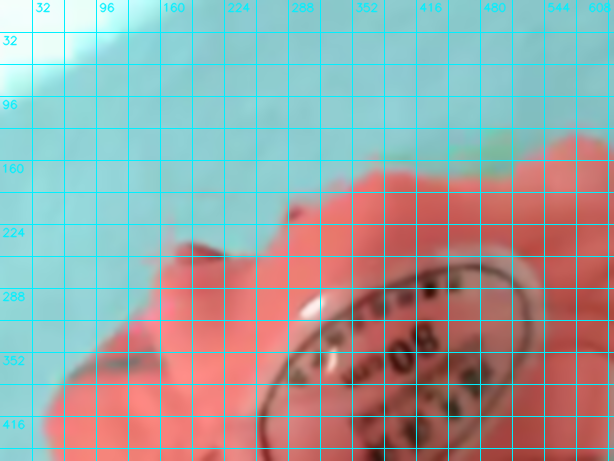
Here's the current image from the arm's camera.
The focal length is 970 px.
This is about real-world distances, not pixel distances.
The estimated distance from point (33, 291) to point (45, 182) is 4.1 centimetres.
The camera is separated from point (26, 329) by 33.3 centimetres.
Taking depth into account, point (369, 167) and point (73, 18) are 13.3 centimetres apart.
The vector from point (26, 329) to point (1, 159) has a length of 6.7 centimetres.
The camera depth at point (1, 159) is 36.1 centimetres.
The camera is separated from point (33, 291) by 33.9 centimetres.
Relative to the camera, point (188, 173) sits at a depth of 34.9 centimetres.
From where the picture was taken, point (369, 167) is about 34.2 centimetres away.
